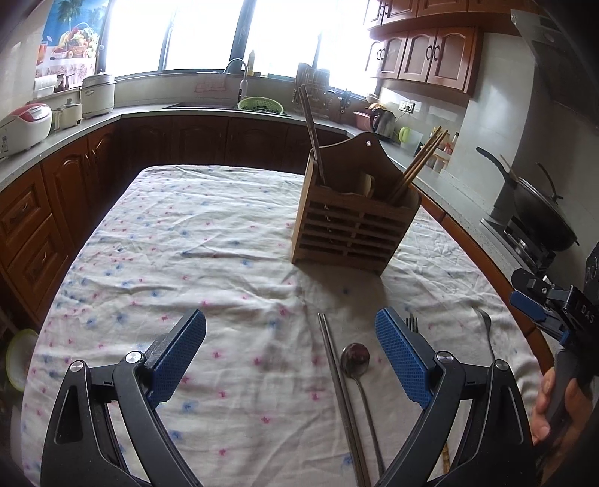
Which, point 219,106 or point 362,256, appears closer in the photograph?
point 362,256

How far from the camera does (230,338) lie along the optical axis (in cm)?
20.9

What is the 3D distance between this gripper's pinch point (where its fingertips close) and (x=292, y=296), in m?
0.136

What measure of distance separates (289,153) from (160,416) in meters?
1.403

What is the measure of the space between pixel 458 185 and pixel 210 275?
1.075m

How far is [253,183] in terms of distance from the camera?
483mm

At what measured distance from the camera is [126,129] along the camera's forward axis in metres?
1.020

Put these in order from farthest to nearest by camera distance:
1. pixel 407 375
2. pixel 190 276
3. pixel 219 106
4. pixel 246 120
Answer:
pixel 219 106 > pixel 246 120 > pixel 190 276 > pixel 407 375

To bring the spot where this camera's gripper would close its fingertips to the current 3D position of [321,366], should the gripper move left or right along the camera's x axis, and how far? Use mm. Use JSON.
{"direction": "right", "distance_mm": 33}

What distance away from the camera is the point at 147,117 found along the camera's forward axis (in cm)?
101.8

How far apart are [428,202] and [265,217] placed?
601 millimetres

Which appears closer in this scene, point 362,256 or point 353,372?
point 353,372

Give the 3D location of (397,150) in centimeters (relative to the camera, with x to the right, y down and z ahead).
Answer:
(62.5, -54.3, 113.9)

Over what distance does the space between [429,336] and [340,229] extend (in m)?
0.192

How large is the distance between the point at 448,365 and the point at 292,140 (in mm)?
1398

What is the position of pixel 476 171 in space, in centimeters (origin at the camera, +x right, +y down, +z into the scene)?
(81.5, -32.0, 71.3)

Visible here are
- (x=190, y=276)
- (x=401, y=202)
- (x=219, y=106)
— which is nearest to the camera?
(x=190, y=276)

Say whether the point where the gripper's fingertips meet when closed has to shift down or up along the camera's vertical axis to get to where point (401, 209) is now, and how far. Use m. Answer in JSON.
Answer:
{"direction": "up", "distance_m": 0.080}

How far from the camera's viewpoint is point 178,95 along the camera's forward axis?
4.581 ft

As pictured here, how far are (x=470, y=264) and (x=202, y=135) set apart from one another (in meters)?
1.383

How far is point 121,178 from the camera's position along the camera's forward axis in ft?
3.893

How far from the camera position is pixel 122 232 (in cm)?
28.9

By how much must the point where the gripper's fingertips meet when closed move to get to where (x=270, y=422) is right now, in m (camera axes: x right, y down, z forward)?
(-0.015, 0.113, 0.021)

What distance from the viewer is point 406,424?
156 millimetres

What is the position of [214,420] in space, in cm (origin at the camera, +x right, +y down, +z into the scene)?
(-6.0, 14.3, 14.3)

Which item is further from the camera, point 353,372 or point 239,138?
point 239,138

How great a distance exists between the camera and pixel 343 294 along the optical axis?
286 millimetres
